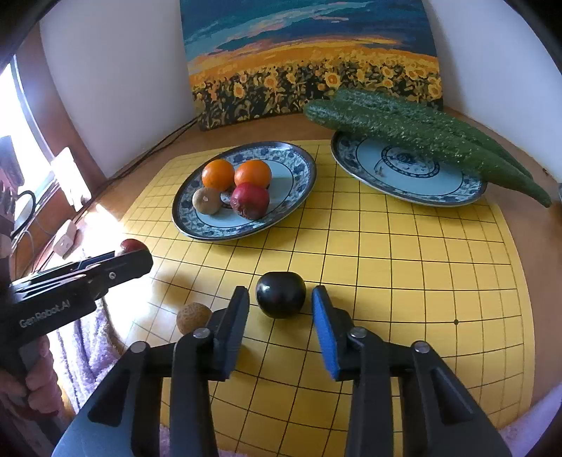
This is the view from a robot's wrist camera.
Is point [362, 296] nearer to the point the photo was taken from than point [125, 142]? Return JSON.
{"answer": true}
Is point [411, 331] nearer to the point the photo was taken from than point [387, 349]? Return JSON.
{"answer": false}
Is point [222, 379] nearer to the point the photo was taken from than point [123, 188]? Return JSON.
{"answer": true}
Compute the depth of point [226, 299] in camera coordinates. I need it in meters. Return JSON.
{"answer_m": 0.142}
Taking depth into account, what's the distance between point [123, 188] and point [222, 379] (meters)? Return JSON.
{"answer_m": 0.419}
